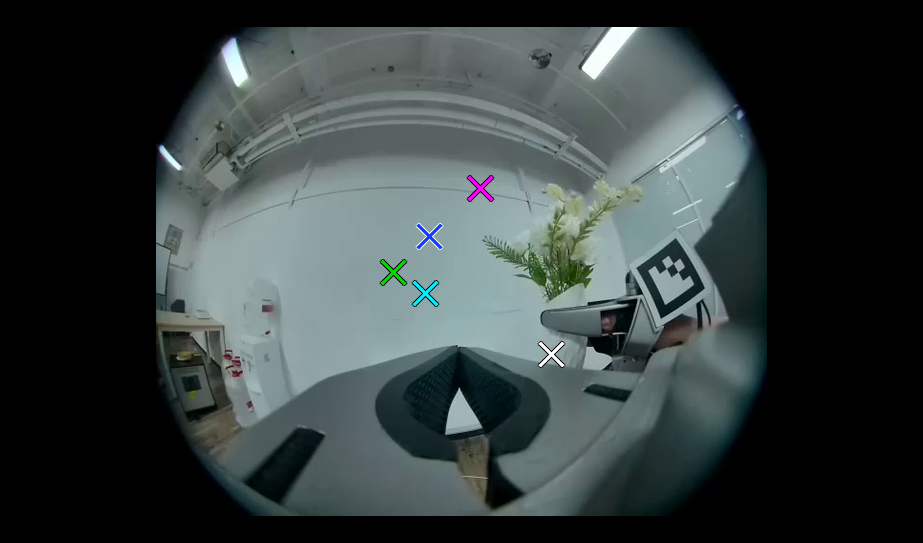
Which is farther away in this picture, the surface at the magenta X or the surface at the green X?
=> the surface at the magenta X
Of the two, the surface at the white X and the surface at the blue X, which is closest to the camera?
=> the surface at the white X
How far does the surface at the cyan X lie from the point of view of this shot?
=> ~43.2 inches
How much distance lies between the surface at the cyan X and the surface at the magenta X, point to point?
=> ~48.6 inches
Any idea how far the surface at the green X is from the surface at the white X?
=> ~45.0 inches
